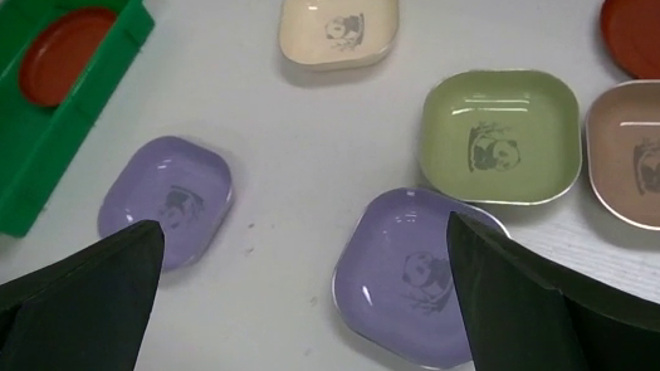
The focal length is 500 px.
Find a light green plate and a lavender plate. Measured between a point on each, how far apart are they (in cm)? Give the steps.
Light green plate: pixel (499, 140), depth ≈ 49.6 cm
Lavender plate: pixel (392, 279), depth ≈ 46.3 cm
Difference across the image ≈ 17.3 cm
Depth difference = 49.6 - 46.3 = 3.3 cm
Straight-line distance = √(difference across the image² + depth difference²) = √(17.3² + 3.3²) = 17.6 cm
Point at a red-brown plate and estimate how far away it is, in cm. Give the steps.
Position in the image: (58, 55)
Edges: (29, 98), (90, 7)
Size in the image = √((90 - 29)² + (98 - 7)²) = 110 px
True size ≈ 16.2 cm
Distance from the camera = focal length · true size / size in the image = 500 · 16.2 / 110 = 73.6 cm
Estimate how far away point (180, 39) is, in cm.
68.2
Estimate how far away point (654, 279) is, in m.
0.410
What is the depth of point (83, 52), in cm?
71.4
